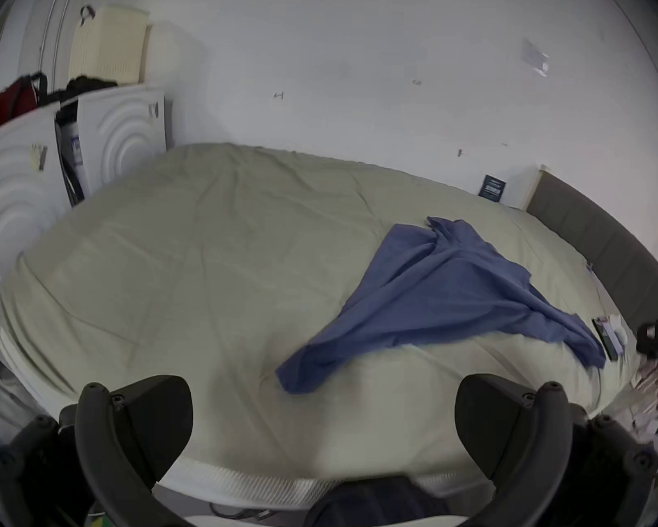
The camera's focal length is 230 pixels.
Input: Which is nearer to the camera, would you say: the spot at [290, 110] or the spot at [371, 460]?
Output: the spot at [371, 460]
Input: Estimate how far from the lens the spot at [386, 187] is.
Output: 30.8 inches
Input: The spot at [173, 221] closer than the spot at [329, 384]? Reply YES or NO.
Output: NO
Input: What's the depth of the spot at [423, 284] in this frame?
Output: 14.7 inches
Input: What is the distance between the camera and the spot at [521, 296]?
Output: 15.1 inches
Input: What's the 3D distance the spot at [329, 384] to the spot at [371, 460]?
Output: 3.9 inches
